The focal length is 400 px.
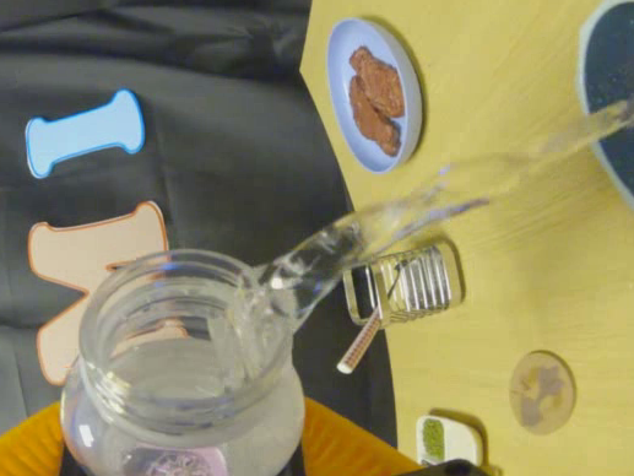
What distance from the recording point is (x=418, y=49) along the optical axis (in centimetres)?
33.7

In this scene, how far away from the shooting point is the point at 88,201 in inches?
27.25

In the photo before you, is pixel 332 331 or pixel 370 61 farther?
pixel 332 331

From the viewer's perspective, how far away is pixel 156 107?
0.76 metres

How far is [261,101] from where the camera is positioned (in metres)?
0.78

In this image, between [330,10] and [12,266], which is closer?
[330,10]

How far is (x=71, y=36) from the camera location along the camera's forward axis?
793 mm

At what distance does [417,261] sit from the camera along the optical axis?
0.37m

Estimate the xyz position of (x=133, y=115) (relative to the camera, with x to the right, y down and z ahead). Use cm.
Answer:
(-37.5, -30.3, 75.2)

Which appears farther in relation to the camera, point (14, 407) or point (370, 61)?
point (14, 407)

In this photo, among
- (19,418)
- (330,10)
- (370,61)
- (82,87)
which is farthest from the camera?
(82,87)

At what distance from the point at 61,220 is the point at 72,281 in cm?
15.0

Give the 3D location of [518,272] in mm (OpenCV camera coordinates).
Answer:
(163, 30, 291)

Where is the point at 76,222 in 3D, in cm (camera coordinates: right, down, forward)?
(-46.0, -3.5, 67.7)

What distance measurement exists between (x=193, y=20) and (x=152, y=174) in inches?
18.70

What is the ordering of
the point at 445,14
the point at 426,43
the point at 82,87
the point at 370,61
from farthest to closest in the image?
the point at 82,87 → the point at 370,61 → the point at 426,43 → the point at 445,14

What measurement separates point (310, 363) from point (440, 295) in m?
0.40

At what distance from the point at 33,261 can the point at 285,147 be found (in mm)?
563

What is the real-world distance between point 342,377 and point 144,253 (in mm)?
446

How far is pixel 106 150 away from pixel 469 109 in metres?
0.71

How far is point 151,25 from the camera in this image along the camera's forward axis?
812 mm

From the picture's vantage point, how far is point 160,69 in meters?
0.78

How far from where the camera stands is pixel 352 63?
17.45 inches
